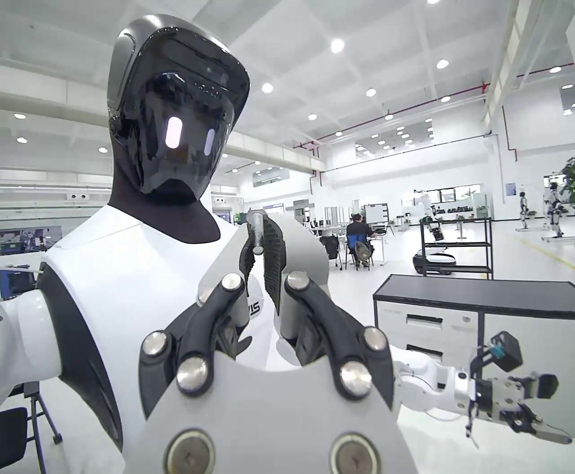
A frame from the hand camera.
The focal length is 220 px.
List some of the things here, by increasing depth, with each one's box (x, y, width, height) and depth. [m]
- white humanoid robot: [0, 15, 274, 441], 0.247 m
- white humanoid robot: [413, 190, 43, 85], 2.941 m
- gray backpack: [355, 240, 17, 22], 4.410 m
- whiteboard: [364, 203, 25, 21], 5.360 m

